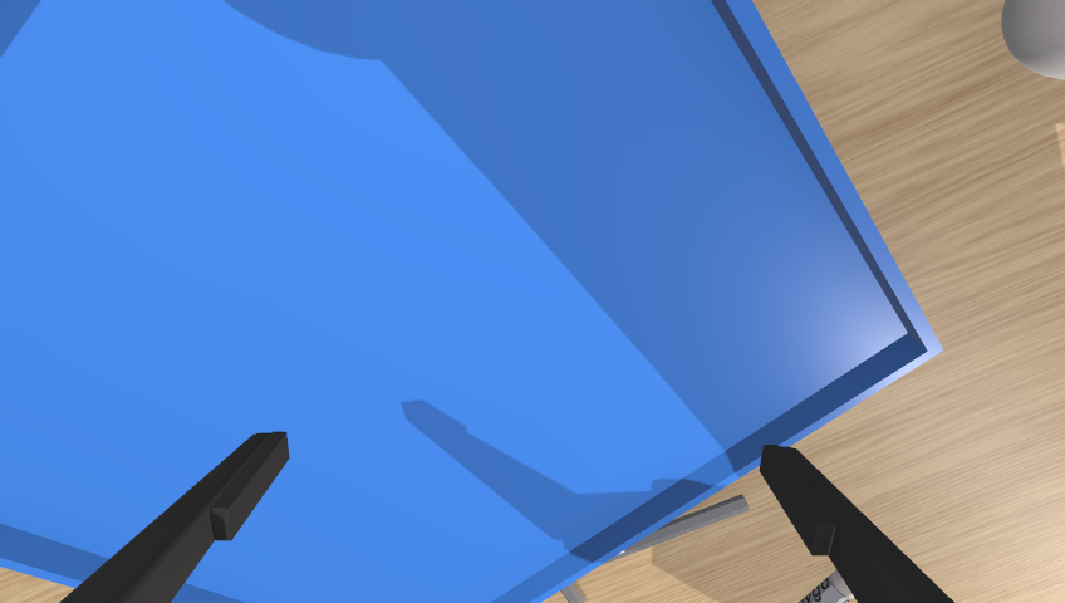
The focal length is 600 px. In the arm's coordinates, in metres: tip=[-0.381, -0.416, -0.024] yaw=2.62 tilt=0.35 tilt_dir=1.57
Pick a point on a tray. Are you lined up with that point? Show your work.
Tray: at (416, 283)
Spot straight below the gripper: (496, 313)
Gap right in the picture ~ -0.017 m
Gap up in the picture ~ 0.009 m
Picture right, in the arm's axes = (cos(yaw), sin(yaw)) = (cos(2.62), sin(2.62)) = (-0.867, 0.498)
Picture up, in the arm's axes = (-sin(yaw), cos(yaw)) = (-0.498, -0.867)
Move = gap right * picture right + gap up * picture up = -0.017 * (-0.867, 0.498) + 0.009 * (-0.498, -0.867) = (0.010, -0.016) m
New position = tip + move = (-0.381, -0.416) + (0.010, -0.016) = (-0.371, -0.432) m
Length of the move = sqrt(0.010**2 + (-0.016)**2) = 0.019 m
Lined up (within 0.02 m)? 0.019 < 0.02, so yes
